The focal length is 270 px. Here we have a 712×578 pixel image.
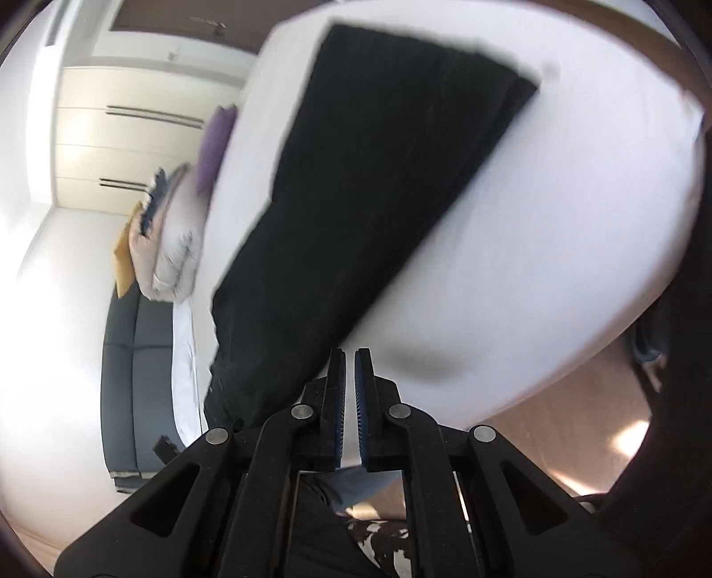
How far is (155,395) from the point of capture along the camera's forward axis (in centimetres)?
163.4

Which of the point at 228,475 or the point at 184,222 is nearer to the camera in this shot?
the point at 228,475

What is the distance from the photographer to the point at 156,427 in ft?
4.96

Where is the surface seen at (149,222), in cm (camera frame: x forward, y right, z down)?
(114.0, -107.3, -38.7)

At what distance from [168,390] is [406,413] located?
2.28m

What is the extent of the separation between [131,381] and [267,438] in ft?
7.71

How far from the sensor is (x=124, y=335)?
168.1 cm

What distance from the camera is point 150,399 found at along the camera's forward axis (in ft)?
5.21

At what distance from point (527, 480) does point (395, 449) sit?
0.04 m

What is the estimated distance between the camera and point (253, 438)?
0.07 meters

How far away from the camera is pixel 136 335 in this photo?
1.74 m

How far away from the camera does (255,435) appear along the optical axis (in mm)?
73

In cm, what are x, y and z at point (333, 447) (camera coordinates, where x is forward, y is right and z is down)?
(6.9, -0.5, 4.3)

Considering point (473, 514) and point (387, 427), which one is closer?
point (473, 514)

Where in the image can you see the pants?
(356, 200)

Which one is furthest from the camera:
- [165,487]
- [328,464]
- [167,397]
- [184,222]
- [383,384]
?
[167,397]

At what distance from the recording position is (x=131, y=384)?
5.091 ft

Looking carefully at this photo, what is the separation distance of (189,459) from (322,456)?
0.122 ft
